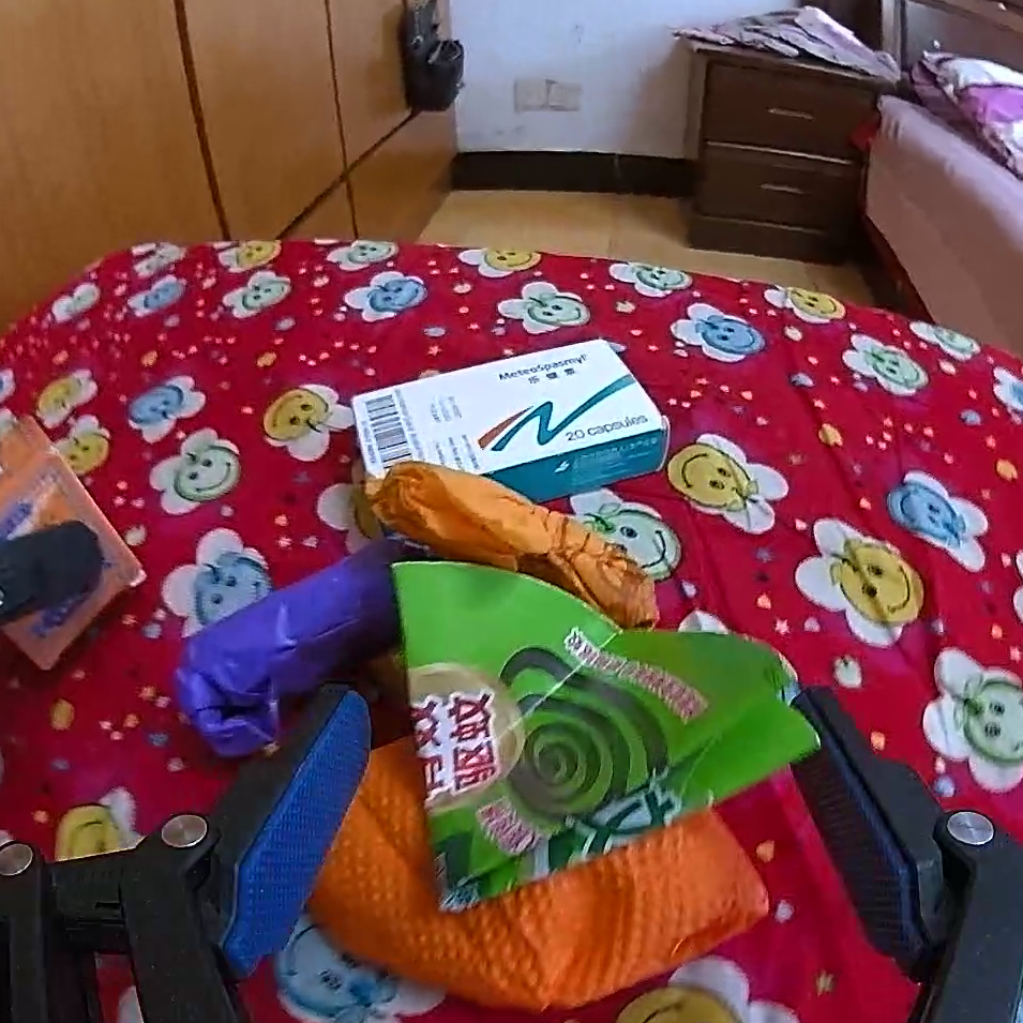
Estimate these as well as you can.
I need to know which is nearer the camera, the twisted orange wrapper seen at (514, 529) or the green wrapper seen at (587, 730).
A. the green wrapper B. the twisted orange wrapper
A.
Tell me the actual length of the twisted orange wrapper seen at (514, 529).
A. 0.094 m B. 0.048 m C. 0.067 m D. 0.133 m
C.
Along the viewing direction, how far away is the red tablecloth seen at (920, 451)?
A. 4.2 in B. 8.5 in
B.
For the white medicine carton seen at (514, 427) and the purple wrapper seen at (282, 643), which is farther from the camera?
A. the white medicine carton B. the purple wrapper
A.
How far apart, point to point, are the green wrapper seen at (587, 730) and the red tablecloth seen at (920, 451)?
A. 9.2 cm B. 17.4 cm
B.
